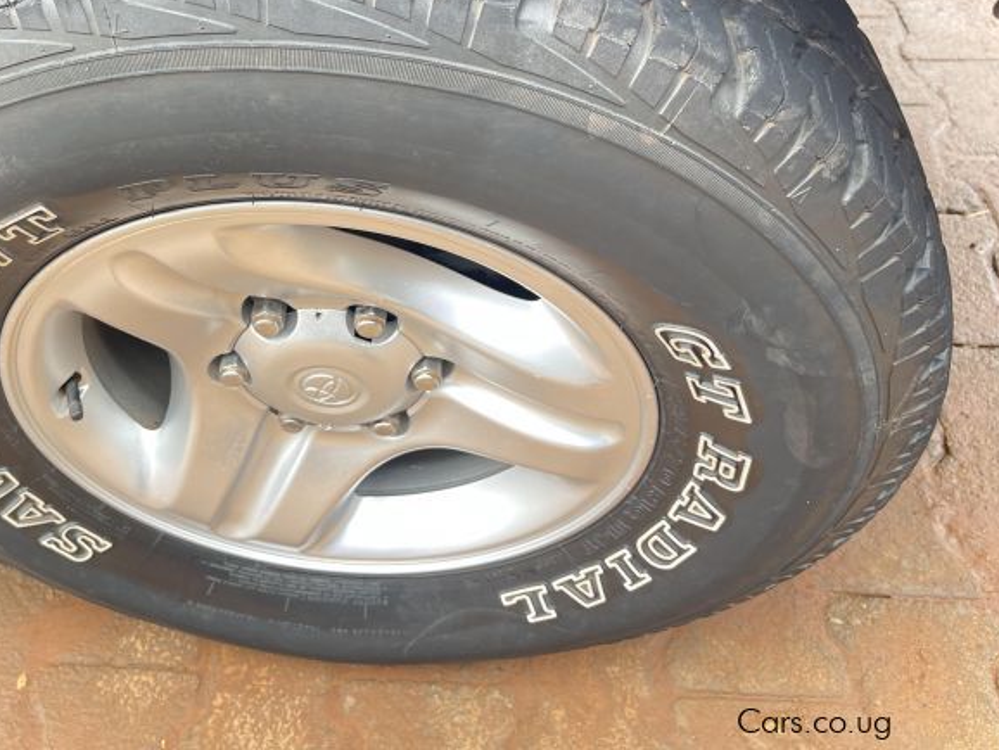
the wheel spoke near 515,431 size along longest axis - 14.4cm
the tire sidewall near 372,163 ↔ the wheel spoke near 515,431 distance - 26.6cm
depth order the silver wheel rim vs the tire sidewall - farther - the silver wheel rim
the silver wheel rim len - 45.2cm
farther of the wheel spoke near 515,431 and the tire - the wheel spoke
